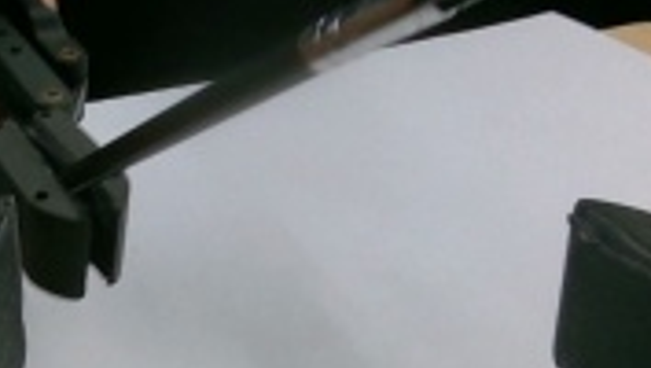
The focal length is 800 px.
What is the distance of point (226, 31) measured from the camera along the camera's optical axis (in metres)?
1.039

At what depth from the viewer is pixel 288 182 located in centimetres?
43.1

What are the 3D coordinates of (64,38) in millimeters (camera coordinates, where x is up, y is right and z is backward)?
(40, -72, -214)

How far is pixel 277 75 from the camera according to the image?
0.354 feet

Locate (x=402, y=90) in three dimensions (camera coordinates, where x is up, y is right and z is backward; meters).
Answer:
(0.060, 0.047, -0.521)

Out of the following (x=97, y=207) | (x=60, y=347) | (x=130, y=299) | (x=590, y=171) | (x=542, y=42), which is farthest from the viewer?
(x=542, y=42)

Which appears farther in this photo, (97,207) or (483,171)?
(483,171)

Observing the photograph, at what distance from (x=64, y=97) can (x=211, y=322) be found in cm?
16.5

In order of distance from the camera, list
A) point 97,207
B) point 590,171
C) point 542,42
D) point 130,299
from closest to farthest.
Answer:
point 97,207 < point 130,299 < point 590,171 < point 542,42

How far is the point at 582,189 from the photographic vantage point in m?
0.423

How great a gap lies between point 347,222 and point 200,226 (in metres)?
0.073

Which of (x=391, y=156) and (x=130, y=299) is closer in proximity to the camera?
(x=130, y=299)

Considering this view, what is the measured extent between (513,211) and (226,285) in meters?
0.148

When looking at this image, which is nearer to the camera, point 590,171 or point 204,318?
point 204,318

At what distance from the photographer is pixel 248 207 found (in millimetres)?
408

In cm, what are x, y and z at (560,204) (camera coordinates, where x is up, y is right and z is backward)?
(-1.0, 11.4, -41.3)

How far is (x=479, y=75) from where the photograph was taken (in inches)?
21.28

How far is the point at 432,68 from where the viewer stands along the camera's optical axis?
0.549 metres

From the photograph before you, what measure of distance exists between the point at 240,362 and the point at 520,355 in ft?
0.358

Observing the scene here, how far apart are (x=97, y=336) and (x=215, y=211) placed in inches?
4.02

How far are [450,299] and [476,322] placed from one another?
0.053 ft

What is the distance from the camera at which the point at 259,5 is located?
40.73 inches

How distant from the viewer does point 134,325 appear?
33.2cm
